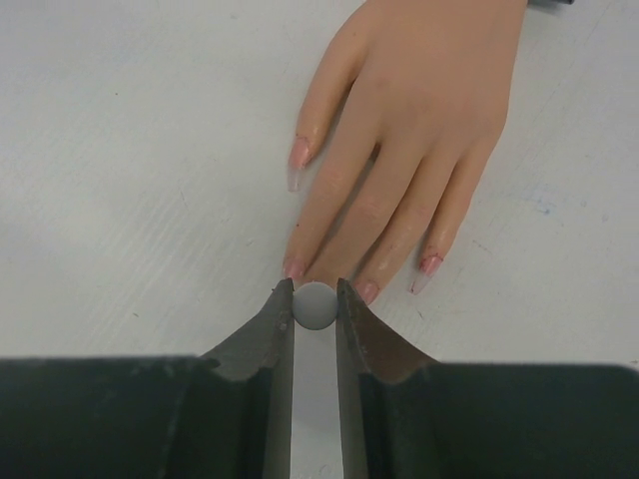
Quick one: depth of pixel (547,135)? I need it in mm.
191 millimetres.
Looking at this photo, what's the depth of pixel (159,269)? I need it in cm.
18.0 centimetres.
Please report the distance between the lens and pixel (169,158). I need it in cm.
18.8 centimetres.
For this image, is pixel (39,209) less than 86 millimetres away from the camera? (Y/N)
N.
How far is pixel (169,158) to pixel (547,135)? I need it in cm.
18.6 centimetres.
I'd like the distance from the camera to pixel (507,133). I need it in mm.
191 millimetres.
